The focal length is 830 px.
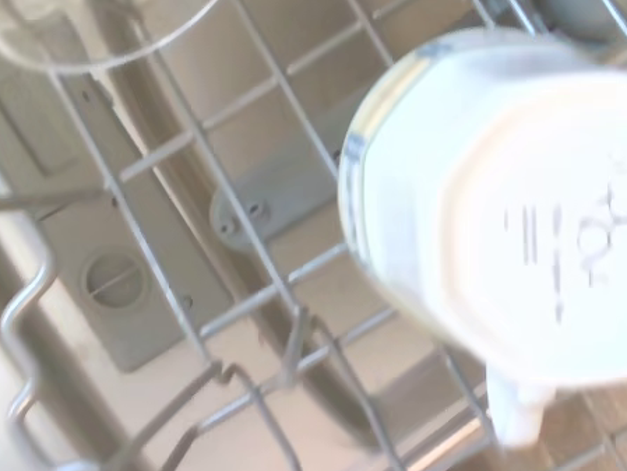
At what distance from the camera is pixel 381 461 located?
1.752 feet

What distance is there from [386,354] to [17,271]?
9.23 inches

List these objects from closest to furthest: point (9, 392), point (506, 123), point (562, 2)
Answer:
point (506, 123) < point (562, 2) < point (9, 392)

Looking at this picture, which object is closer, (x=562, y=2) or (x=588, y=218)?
(x=588, y=218)

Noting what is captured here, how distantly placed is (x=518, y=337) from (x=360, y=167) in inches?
2.52

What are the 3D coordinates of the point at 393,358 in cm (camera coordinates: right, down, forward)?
(5.4, 8.3, 55.9)

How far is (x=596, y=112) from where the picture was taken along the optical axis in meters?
0.149

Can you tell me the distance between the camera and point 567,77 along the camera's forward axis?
0.150 metres

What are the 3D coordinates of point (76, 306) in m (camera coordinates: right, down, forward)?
(-0.136, 0.041, 0.489)

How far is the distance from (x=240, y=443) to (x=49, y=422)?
0.110m

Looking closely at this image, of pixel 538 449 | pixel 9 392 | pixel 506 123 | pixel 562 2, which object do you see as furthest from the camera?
pixel 538 449

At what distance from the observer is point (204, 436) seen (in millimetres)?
503

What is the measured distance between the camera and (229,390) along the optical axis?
506 mm

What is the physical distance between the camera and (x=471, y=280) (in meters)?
0.155

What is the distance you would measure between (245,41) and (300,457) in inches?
10.55

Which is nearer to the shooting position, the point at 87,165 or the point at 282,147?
the point at 282,147

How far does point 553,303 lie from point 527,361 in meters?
0.012

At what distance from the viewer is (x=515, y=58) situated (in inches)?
7.04

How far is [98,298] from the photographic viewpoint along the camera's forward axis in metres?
0.489

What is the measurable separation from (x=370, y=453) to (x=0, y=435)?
0.220m

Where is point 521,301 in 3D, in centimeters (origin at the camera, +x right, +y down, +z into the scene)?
(4.0, 1.2, 15.7)

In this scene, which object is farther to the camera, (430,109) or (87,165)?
(87,165)

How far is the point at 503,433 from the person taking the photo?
215 millimetres
